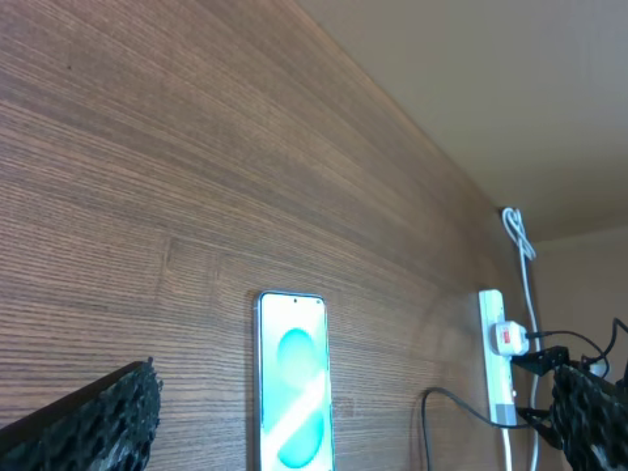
Prompt: Quick check: fingertips to the phone at (295, 437), along the approach axis, how far, in inches?
Response: Approximately 5.1 inches

Prompt: Distance and direction, both horizontal and vertical, from the gripper's aim to the phone at (295, 437), in inches?
Response: 1.9 inches to the left and 7.0 inches down

